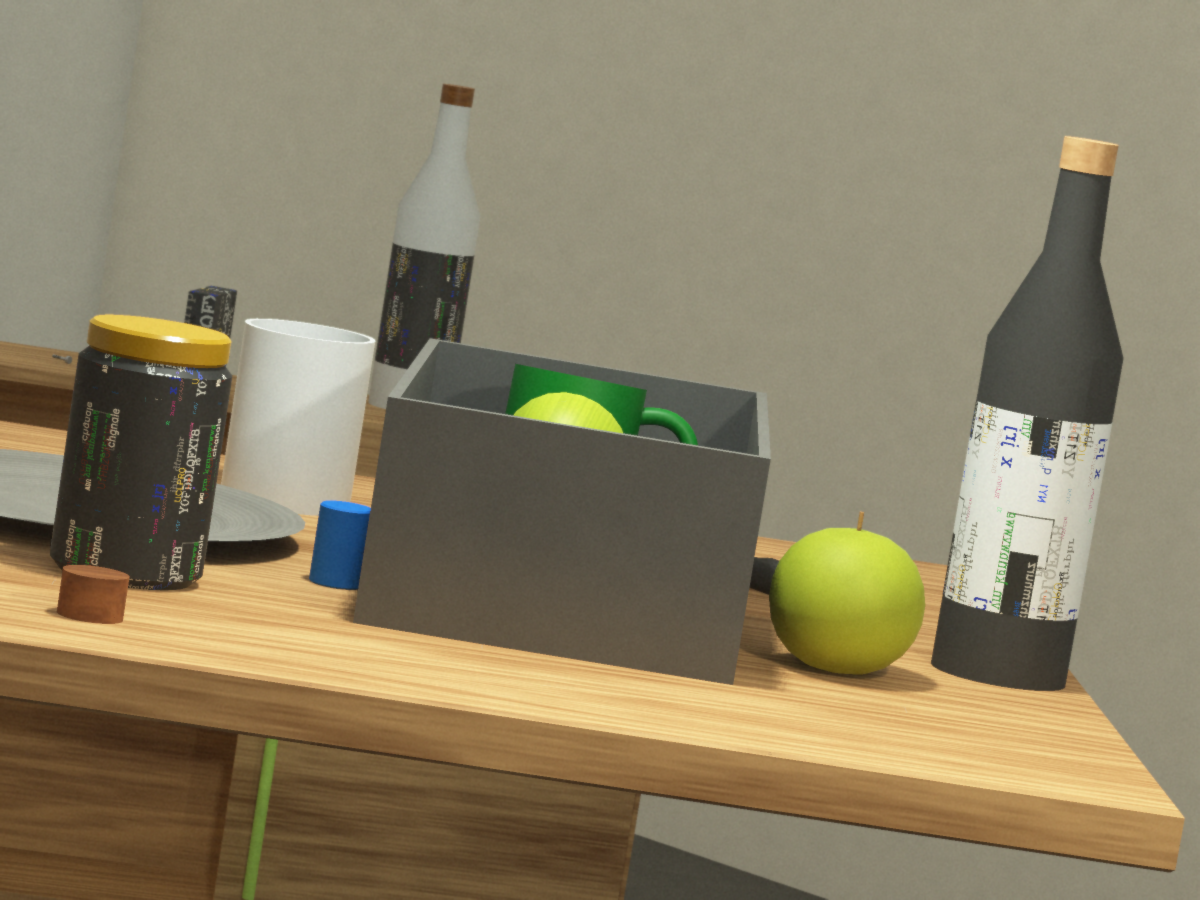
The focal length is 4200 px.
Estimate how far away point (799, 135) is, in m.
5.424
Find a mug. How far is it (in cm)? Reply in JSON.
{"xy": [298, 413], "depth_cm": 249.8}
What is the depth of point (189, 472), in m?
2.176
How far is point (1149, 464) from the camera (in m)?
5.097
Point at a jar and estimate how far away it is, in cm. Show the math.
Location: (143, 450)
Edges: (124, 572), (162, 320)
Apparent span = sqrt((162 - 124)^2 + (572 - 320)^2) = 255 px
Real span ≈ 13.3 cm
Depth = focal length * real span / apparent span = 4200 * 13.3 / 255 = 219.1 cm
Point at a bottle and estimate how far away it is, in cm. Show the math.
Location: (1037, 452)
Edges: (996, 685), (1091, 140)
Apparent span = sqrt((1091 - 996)^2 + (685 - 140)^2) = 553 px
Real span ≈ 30.3 cm
Depth = focal length * real span / apparent span = 4200 * 30.3 / 553 = 230.1 cm
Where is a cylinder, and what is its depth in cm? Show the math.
Location: (92, 594)
Edges: (60, 589), (125, 599)
Apparent span = sqrt((125 - 60)^2 + (599 - 589)^2) = 66 px
Real span ≈ 3.2 cm
Depth = focal length * real span / apparent span = 4200 * 3.2 / 66 = 203.6 cm
